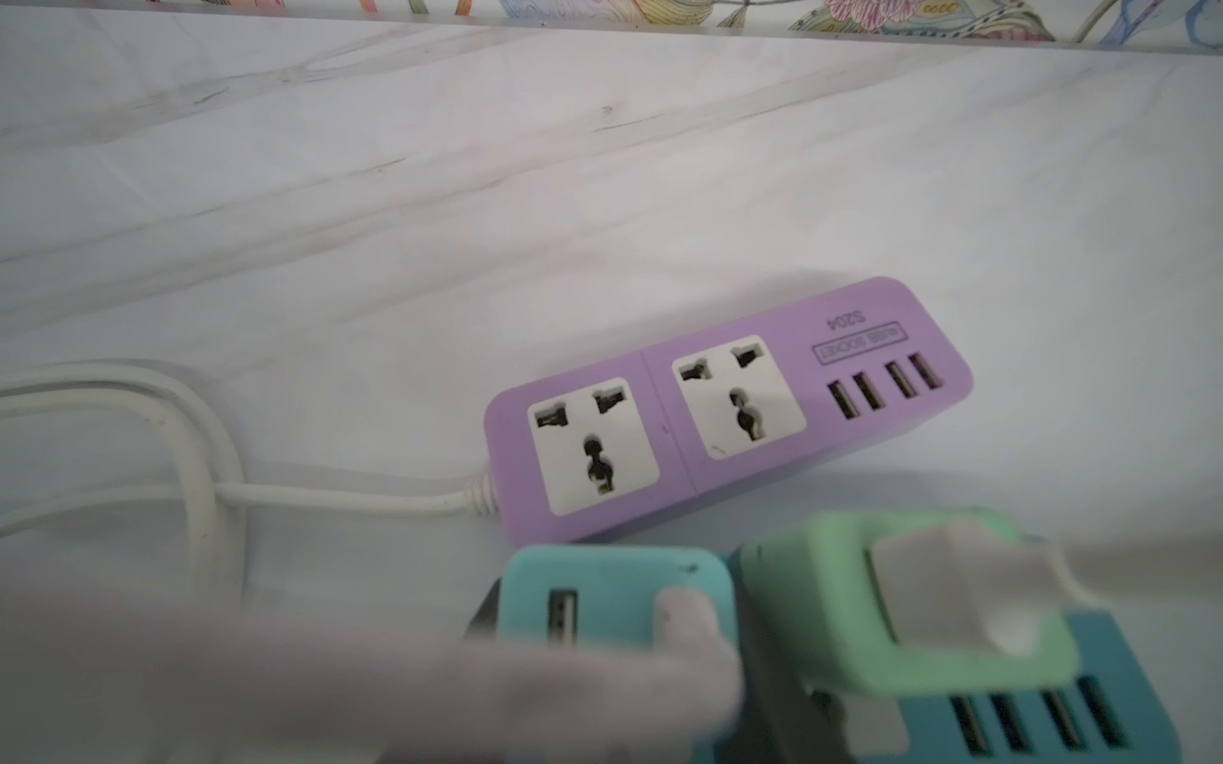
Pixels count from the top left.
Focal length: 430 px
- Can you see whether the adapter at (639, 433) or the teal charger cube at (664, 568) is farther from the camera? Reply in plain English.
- Between the adapter at (639, 433) and the teal charger cube at (664, 568), the more distant from the lens is the adapter.
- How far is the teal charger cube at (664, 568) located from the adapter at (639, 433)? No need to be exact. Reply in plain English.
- The teal charger cube at (664, 568) and the adapter at (639, 433) are 50 millimeters apart.
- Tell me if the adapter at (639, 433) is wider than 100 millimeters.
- no
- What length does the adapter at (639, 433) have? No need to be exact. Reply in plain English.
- At its longest, the adapter at (639, 433) measures roughly 142 millimeters.
